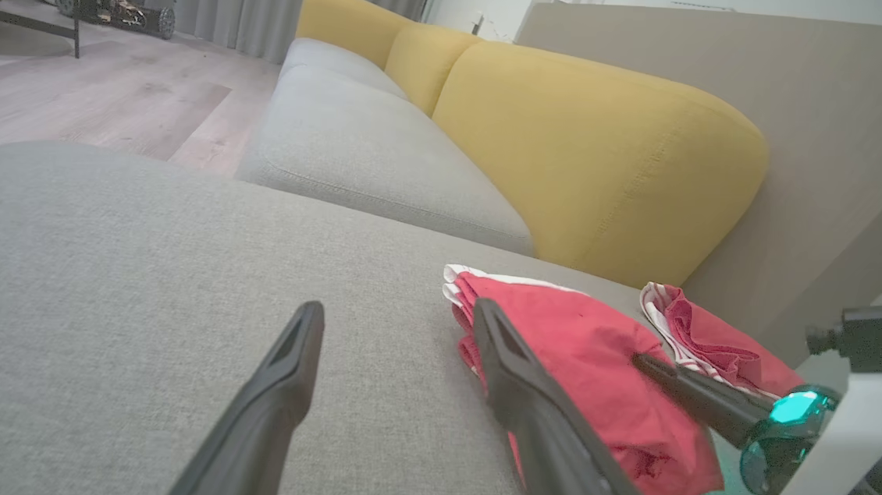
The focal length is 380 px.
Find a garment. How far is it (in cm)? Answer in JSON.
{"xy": [585, 338], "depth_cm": 27.0}
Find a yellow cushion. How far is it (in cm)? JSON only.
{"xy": [623, 159], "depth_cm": 66.2}
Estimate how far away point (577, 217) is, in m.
0.73
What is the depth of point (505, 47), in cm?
125.1
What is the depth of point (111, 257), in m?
0.25
